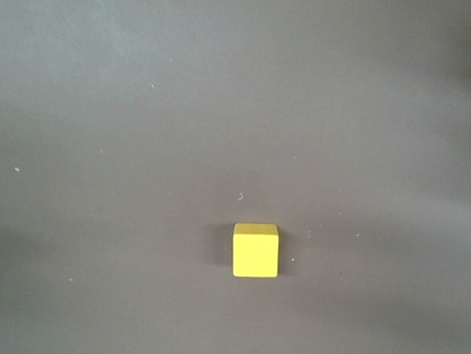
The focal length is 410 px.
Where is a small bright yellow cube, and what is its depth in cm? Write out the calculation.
Location: (254, 240)
Edge pixels: (233, 250), (277, 250)
Size in pixels = 277 - 233 = 44 px
True size ≈ 4.8 cm
Distance = focal length × true size / size in pixels = 410 × 4.8 / 44 = 44.7 cm
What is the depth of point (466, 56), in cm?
43.6
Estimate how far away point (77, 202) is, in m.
0.489
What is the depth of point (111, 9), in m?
0.432
